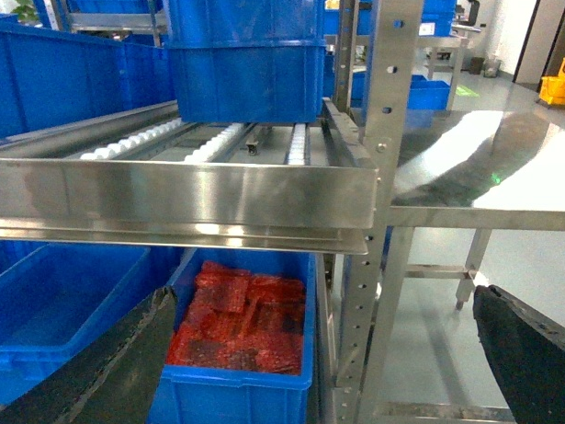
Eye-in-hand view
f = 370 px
Input: What's the distance from my viewpoint to the steel table near (503,173)? Answer in centimetres.
Output: 70.4 centimetres.
Input: Which is nearer to the camera, would you say: pixel (378,383) or pixel (269,268)?
Output: Pixel (378,383).
Input: What is the depth value of pixel (289,362)? Answer in centimetres.
Output: 73.5 centimetres.
Input: Could you estimate how far pixel (243,87) is from the camera? Answer in centimetres.
Output: 81.5 centimetres.
Input: distance from the steel table near (503,173) to pixel (378,383)? Answer in centimetres.
Output: 51.6 centimetres.
Input: Is pixel (295,358) at less than 110 centimetres from the camera?
Output: Yes.
